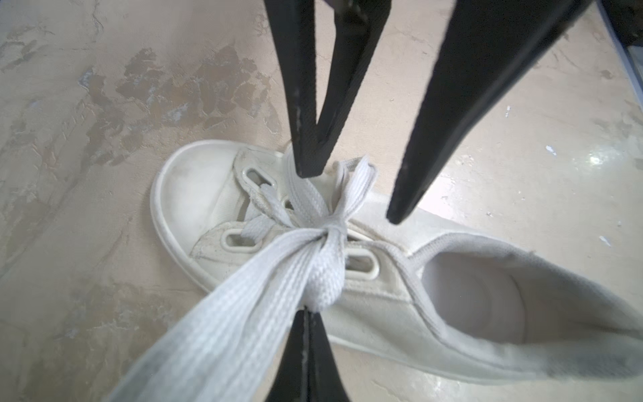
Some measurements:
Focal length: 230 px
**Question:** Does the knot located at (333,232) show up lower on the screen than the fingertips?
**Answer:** no

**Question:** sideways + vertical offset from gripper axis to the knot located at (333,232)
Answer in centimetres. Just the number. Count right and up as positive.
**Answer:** (1.2, 3.1)

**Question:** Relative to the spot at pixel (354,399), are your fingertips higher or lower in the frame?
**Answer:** higher

